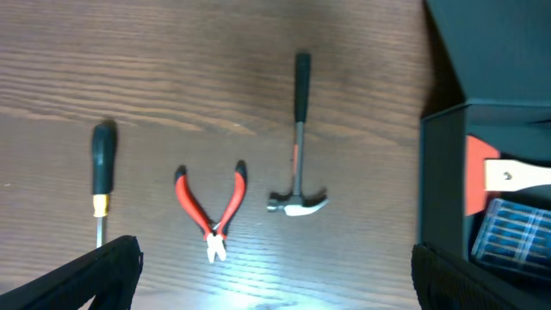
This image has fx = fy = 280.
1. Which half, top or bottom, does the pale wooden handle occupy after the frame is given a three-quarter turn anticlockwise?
bottom
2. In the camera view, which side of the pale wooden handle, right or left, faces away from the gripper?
right
